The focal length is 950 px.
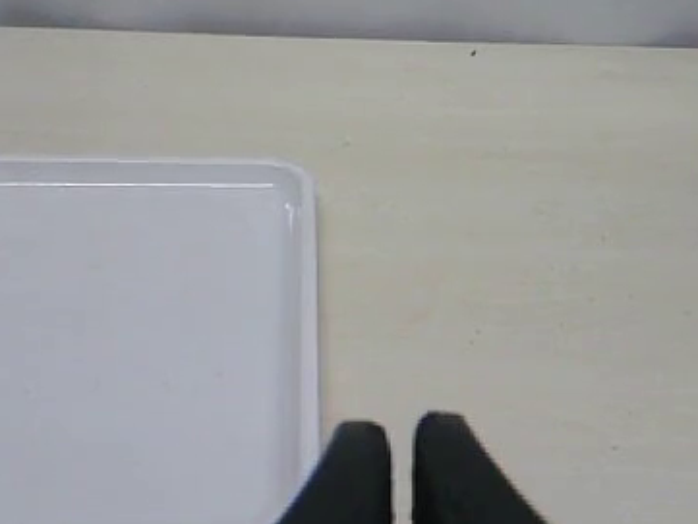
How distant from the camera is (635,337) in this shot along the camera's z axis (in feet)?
1.44

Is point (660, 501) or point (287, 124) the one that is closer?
point (660, 501)

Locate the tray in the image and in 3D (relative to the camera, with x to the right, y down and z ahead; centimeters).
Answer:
[76, 352], at (-11.8, 3.9, 41.6)

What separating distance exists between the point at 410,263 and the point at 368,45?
283mm

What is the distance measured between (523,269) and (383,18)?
1.018ft

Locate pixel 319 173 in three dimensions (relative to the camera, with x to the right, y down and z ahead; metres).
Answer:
(-0.017, -0.052, 0.552)

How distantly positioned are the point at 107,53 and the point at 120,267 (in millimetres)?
266

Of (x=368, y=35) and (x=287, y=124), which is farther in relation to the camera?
(x=368, y=35)

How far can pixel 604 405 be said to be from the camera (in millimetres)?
402

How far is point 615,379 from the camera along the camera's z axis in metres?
0.41

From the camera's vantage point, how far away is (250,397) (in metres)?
0.40

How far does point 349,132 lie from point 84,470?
29.9cm

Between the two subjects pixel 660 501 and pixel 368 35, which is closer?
pixel 660 501

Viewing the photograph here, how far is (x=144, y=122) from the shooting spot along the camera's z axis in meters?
0.59

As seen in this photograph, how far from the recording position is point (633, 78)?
68.0cm

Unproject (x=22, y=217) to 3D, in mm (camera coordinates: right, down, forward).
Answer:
(-169, -23, 499)

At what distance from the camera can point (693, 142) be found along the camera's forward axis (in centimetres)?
60.0

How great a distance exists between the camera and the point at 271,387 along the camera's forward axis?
1.318ft
